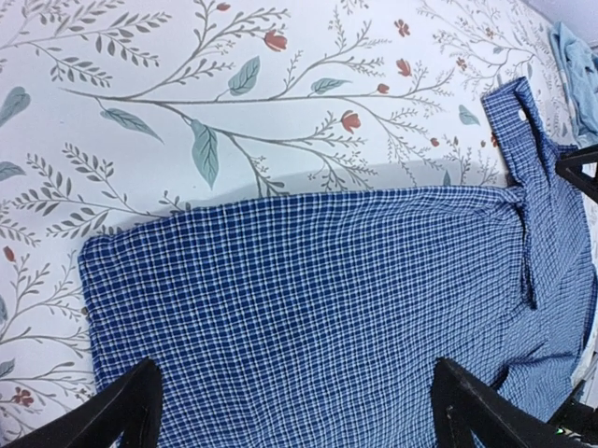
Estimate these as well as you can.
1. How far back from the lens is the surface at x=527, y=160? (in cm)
27.6 centimeters
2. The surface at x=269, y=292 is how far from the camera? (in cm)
18.9 centimeters
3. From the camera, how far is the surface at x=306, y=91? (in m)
0.195 meters
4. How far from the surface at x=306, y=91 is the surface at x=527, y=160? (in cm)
25.5 centimeters
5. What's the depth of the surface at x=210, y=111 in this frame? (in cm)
17.4 centimeters
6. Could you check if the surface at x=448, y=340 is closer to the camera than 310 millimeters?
yes
